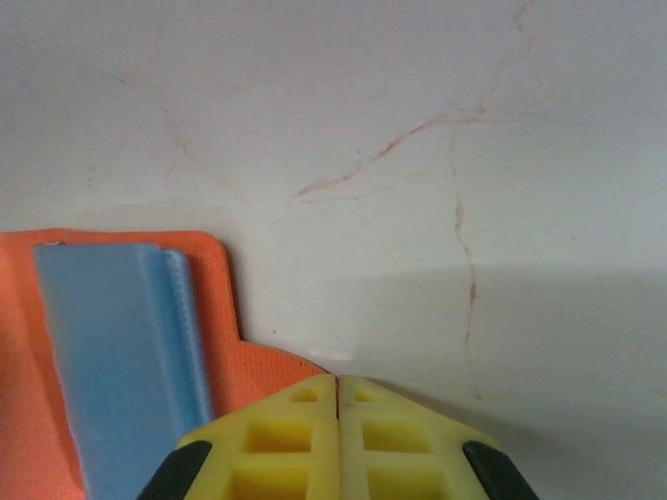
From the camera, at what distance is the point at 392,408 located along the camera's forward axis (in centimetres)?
7.5

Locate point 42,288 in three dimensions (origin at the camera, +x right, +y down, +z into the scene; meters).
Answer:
(-0.089, 0.012, 0.125)

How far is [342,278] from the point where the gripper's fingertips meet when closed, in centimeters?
2.7

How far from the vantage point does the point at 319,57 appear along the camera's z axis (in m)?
0.087

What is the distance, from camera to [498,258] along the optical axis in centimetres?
8.0

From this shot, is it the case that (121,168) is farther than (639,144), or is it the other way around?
(121,168)

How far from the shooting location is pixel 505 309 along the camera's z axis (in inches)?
3.19

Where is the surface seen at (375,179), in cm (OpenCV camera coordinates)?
(0.9, -1.5, 8.7)

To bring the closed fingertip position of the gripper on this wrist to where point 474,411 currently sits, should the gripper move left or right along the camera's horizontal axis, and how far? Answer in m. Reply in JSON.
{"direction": "right", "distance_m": 0.030}

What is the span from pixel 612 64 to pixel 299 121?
59mm

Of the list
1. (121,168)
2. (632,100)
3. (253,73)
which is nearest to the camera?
(632,100)

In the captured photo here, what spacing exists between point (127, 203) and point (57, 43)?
0.169 ft

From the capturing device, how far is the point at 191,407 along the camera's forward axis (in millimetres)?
111

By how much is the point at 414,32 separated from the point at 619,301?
0.204 ft

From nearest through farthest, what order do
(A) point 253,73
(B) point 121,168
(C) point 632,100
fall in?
1. (C) point 632,100
2. (A) point 253,73
3. (B) point 121,168

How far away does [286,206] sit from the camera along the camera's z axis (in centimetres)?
9.8

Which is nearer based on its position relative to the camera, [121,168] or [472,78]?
[472,78]

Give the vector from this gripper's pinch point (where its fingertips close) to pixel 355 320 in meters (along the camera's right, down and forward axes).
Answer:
(0.004, -0.017, 0.002)

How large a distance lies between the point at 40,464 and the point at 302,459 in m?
0.150

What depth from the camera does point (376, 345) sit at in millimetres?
95

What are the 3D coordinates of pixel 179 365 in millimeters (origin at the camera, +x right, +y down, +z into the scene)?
(-41, 31, 109)

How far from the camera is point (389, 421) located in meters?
0.072

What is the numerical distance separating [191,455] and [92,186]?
0.323 ft

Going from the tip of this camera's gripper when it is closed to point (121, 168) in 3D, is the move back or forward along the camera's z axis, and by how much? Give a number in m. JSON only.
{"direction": "forward", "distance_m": 0.025}

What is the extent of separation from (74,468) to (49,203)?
0.310 ft

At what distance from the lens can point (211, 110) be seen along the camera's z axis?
10.2cm

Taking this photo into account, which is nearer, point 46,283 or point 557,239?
point 557,239
